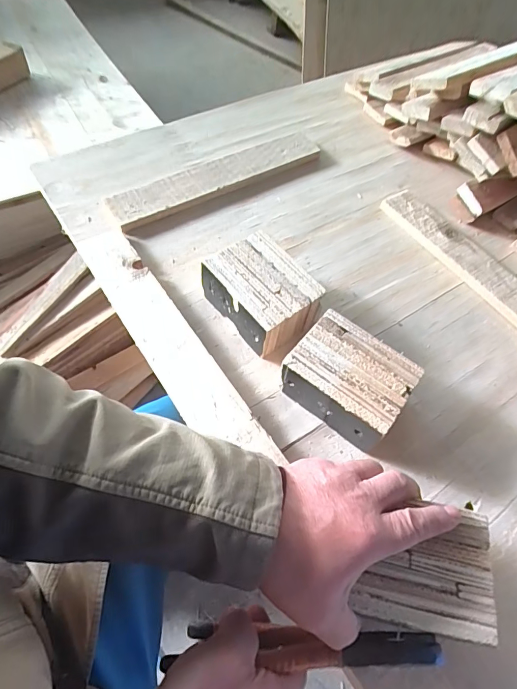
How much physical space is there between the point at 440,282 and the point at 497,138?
22.8cm

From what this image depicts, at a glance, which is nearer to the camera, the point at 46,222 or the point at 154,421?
the point at 154,421

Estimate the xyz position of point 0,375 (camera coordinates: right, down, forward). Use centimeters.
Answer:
(-16.7, 2.0, 26.4)

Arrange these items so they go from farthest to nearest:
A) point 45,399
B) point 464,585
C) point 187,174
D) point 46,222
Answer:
point 46,222 → point 187,174 → point 464,585 → point 45,399

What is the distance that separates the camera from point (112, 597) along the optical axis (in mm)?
404

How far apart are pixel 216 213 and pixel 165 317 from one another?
9.19 inches

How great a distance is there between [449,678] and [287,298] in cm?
36.5

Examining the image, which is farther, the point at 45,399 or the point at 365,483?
the point at 365,483

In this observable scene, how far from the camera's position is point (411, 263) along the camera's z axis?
604 mm

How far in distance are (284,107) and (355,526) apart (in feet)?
2.88

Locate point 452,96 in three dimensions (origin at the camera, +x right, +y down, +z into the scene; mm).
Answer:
(303, -387, 637)

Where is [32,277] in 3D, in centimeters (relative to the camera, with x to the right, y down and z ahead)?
(-68.1, -20.3, 123.0)

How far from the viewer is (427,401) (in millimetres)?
472

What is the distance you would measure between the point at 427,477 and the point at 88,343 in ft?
2.98

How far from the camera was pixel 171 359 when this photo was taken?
0.46 meters

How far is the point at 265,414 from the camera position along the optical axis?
17.53 inches

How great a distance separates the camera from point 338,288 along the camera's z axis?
1.837 feet

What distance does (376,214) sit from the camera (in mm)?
664

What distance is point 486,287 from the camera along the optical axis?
56.9 cm

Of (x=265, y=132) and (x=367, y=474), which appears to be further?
(x=265, y=132)

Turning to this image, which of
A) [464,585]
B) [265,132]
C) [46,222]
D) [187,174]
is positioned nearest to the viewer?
[464,585]

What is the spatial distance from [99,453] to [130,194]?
0.45 meters

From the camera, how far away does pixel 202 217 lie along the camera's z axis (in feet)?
2.08
